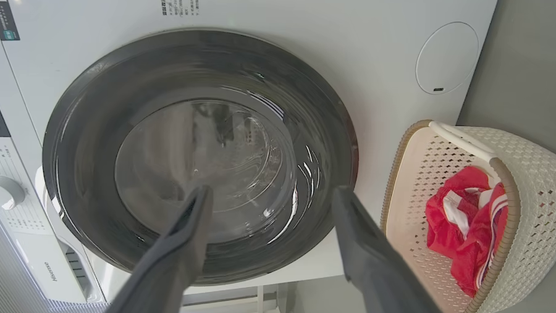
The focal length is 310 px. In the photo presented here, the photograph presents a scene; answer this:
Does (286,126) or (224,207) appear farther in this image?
(224,207)

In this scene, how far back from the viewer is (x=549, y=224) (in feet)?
1.114

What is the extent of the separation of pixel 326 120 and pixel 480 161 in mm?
274

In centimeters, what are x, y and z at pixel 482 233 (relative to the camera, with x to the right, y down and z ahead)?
(27.1, 10.3, 41.3)

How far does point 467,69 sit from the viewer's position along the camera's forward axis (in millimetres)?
478

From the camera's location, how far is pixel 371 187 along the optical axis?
56.1cm

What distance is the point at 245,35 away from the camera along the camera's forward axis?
0.348 metres

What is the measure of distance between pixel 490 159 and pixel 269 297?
1.735 meters

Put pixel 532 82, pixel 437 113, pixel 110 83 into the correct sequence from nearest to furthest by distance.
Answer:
pixel 110 83, pixel 532 82, pixel 437 113

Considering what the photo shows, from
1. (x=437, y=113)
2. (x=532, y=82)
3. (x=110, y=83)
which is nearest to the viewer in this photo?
(x=110, y=83)

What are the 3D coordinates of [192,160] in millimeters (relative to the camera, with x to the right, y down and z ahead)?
(-145, 7, 504)

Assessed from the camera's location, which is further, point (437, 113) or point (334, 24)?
point (437, 113)

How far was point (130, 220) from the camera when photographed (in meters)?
0.490

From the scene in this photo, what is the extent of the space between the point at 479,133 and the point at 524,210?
0.432ft

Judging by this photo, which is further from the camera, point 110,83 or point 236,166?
point 236,166

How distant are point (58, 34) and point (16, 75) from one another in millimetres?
80

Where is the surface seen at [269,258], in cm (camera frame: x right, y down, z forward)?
(-1.6, 18.7, 55.8)

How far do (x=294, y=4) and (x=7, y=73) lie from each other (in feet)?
1.234

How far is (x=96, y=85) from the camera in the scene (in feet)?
1.104

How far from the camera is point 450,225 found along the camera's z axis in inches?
18.01

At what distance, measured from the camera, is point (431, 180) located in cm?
53.8

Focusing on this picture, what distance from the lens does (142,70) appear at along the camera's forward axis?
1.118 ft

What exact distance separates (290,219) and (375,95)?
249mm
